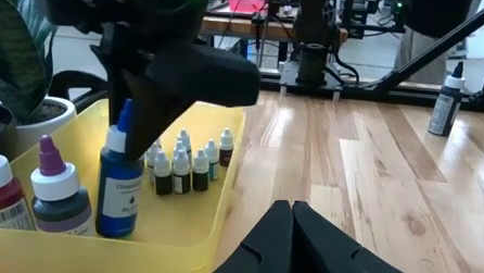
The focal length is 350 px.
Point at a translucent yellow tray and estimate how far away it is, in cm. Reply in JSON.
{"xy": [27, 262], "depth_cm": 23.3}
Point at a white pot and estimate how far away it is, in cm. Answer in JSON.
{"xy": [29, 133], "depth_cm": 34.1}
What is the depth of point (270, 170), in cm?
44.2
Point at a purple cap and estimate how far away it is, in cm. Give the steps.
Location: (51, 165)
Edge pixels: (52, 141), (52, 175)
Apparent size = 175 - 141 = 34 px
Real size ~ 2.2 cm
Distance from the camera = focal length * real size / apparent size = 350 * 2.2 / 34 = 22.6 cm
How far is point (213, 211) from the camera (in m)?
0.362
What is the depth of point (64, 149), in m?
0.370
